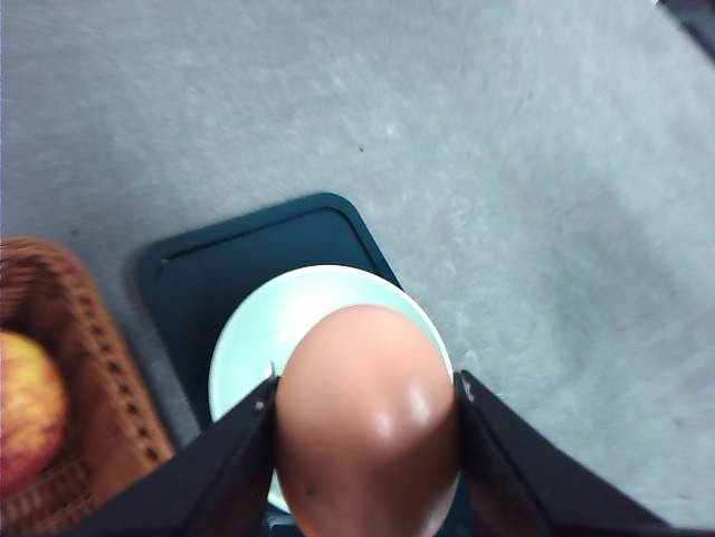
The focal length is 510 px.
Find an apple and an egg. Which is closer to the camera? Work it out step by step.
Apple: at (34, 396), depth ≈ 21.7 cm
Egg: at (369, 452), depth ≈ 9.5 cm
Compare the depths: 9.5 < 21.7
Closer: egg
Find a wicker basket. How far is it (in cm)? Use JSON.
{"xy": [115, 444], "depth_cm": 23.9}
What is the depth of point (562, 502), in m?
0.07
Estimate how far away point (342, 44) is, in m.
0.48
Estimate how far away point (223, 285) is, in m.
0.34
